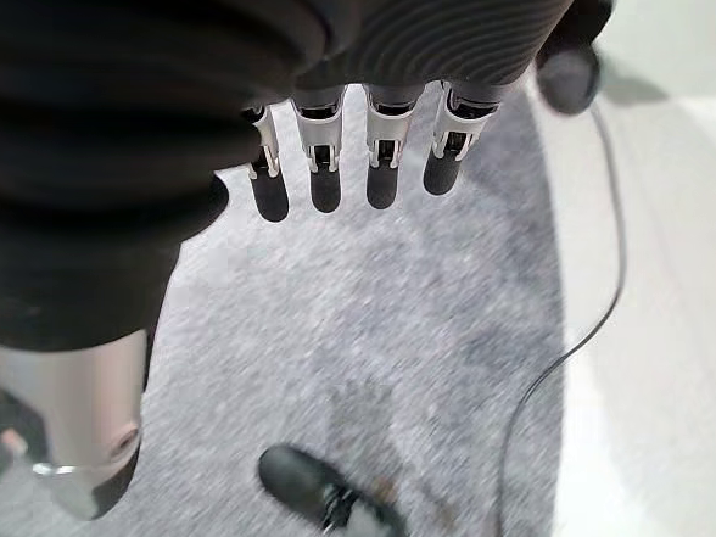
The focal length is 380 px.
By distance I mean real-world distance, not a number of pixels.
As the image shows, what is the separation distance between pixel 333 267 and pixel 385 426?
0.252 m

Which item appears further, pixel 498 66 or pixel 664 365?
pixel 664 365

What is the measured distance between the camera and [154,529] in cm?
46.2

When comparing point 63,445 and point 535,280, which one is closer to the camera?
point 63,445

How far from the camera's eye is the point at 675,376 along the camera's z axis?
0.581m

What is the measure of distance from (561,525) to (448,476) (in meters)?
0.152

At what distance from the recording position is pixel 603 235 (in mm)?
675

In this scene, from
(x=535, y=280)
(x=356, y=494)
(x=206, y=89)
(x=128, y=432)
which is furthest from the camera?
(x=535, y=280)

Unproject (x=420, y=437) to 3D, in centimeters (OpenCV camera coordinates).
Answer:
(8.6, 23.1, 52.0)

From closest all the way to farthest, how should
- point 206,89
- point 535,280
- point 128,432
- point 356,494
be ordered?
1. point 206,89
2. point 128,432
3. point 356,494
4. point 535,280

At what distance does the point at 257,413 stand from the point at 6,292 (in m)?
0.526

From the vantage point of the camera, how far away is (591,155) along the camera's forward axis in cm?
76.0

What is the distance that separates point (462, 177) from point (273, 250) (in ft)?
1.184

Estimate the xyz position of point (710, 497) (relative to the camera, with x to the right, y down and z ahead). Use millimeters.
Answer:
(475, 309, 514)

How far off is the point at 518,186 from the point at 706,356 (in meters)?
0.387

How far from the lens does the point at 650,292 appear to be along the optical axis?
2.075ft

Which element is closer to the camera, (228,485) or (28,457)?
(28,457)

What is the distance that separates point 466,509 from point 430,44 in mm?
554

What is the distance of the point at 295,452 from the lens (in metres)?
0.489

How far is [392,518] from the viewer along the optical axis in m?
0.479

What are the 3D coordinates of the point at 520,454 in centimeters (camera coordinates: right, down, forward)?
(21.9, 25.2, 51.8)

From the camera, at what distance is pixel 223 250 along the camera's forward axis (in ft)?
2.023

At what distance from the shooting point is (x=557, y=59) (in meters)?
0.795
